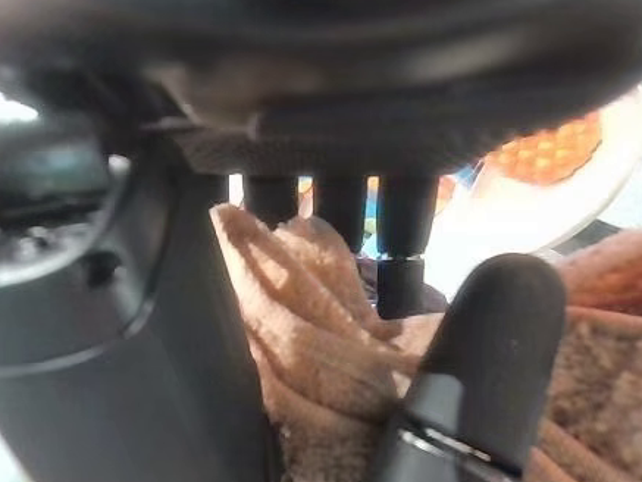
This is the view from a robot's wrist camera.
Q: What's the distance from my viewpoint to the point at [467, 353] (cm)? Roughly is fine. Say it as you would aloud.
A: seven centimetres
Q: What distance is the point at [78, 2] from the camera at (cm)? Roughly is fine. Say it as you would aloud.
A: four centimetres
Q: Give the depth of the point at [551, 297] relative to the camera. Answer in cm. Roughly is fine. Say it as you would aloud.
A: eight centimetres
Q: hey which is further back, the point at [550, 350] or the point at [586, 138]
A: the point at [586, 138]
Q: How much further away from here is the point at [603, 312] than the point at [156, 232] (cm)? Roughly is fine. Say it as you would aloud.
A: four centimetres
Q: Quick check: how far is the point at [467, 353] from the point at [78, 2] (cm)? Roughly is fine. Say it as you would aloud.
A: seven centimetres
Q: The point at [586, 138] is how far from the point at [550, 350] (cm)? Roughly is fine. Say it as you would aloud.
A: thirty-seven centimetres
